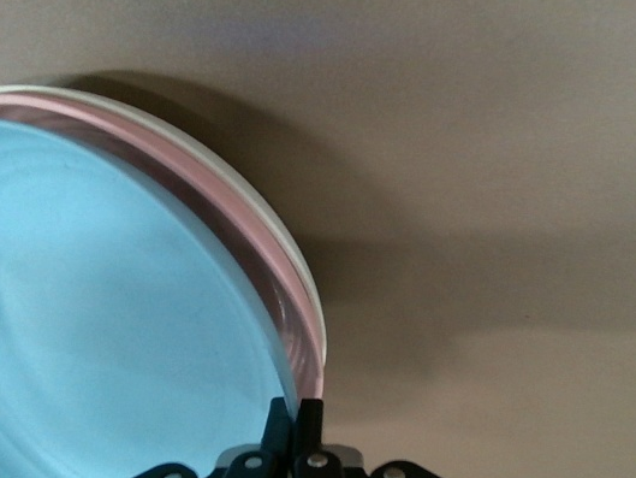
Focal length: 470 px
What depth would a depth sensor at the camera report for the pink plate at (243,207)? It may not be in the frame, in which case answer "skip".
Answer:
approx. 5.9 inches
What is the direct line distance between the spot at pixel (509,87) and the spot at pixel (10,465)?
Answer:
approx. 10.6 inches
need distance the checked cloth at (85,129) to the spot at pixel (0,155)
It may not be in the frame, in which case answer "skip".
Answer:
skip
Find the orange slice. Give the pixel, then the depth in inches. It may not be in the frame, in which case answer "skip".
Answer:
skip
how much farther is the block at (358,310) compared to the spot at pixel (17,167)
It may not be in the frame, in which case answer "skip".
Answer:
skip
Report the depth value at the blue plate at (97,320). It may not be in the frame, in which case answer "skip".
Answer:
approx. 7.9 inches
